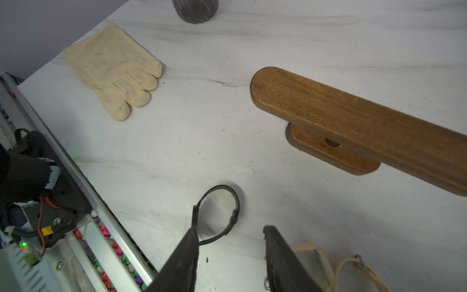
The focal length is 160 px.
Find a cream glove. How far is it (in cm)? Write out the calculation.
Position in the image: (113, 71)
Edge pixels: (91, 88), (141, 45)
Apparent span = sqrt((141 - 91)^2 + (88 - 45)^2) = 66 px
True span ≈ 13.0 cm
Depth = focal length * true span / apparent span = 160 * 13.0 / 66 = 31.5 cm
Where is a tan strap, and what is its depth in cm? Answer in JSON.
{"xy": [304, 244], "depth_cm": 19.2}
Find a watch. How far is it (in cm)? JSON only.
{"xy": [233, 217], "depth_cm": 21.9}
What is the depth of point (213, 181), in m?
0.248
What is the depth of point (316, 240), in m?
0.210
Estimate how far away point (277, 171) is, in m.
0.245
